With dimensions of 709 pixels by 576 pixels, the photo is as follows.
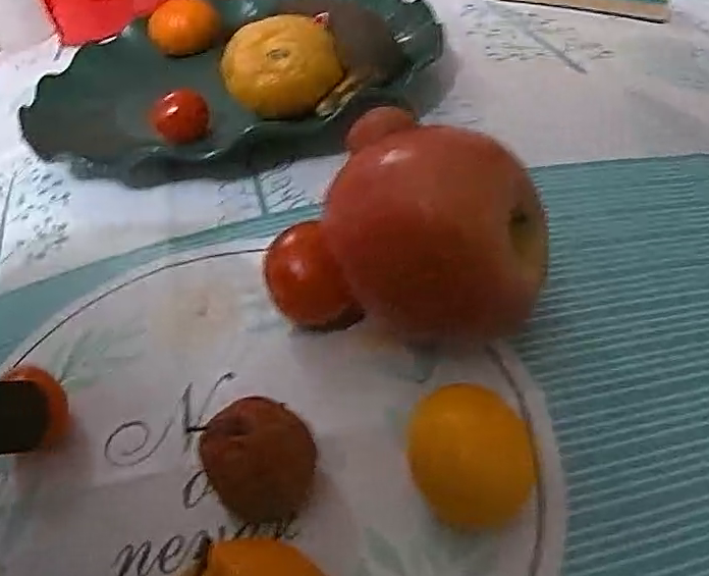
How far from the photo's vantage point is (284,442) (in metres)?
0.147

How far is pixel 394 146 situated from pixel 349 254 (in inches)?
1.26

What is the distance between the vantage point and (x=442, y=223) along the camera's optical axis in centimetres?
15.1

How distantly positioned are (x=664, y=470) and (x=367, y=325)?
0.102 metres

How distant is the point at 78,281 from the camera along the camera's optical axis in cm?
23.8

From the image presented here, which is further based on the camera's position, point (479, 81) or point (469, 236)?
point (479, 81)

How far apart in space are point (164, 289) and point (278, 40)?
0.423ft

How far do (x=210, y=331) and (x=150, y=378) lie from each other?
1.03 inches

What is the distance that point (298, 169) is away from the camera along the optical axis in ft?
0.897

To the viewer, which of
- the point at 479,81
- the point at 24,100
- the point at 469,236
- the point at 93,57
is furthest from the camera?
the point at 24,100

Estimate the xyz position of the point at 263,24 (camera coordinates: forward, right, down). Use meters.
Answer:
(0.275, -0.036, -0.126)

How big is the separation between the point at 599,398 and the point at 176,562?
131mm

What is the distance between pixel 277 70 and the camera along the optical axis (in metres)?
0.268

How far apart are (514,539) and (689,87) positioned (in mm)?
306

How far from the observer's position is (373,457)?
0.548 feet

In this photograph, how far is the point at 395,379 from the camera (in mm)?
186

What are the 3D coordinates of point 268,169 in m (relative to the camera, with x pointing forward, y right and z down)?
(0.276, -0.037, -0.054)

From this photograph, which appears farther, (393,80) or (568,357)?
(393,80)

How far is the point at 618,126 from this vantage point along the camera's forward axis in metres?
0.287

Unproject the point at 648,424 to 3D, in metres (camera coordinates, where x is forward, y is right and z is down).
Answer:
(0.168, 0.088, 0.034)

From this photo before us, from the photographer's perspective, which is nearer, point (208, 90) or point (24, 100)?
point (208, 90)

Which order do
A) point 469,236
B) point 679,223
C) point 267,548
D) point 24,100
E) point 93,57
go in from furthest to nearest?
point 24,100
point 93,57
point 679,223
point 469,236
point 267,548

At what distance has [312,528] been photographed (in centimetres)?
15.3
